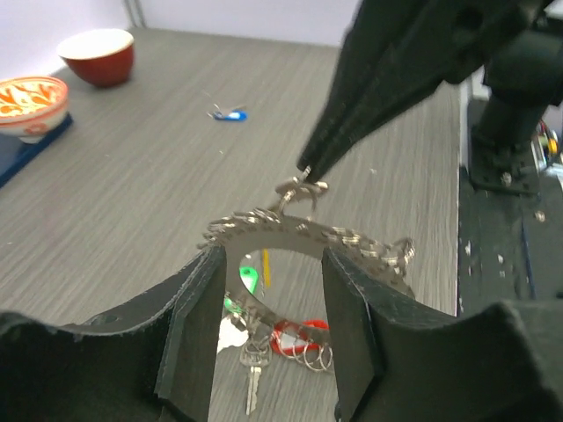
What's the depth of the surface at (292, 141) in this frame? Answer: 0.455 m
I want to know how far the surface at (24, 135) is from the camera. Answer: 0.443 m
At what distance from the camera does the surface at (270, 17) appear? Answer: 0.697 m
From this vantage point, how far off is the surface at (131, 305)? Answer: 0.086 m
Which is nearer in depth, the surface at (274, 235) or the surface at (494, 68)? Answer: the surface at (274, 235)
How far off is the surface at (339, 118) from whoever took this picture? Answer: 0.135 m
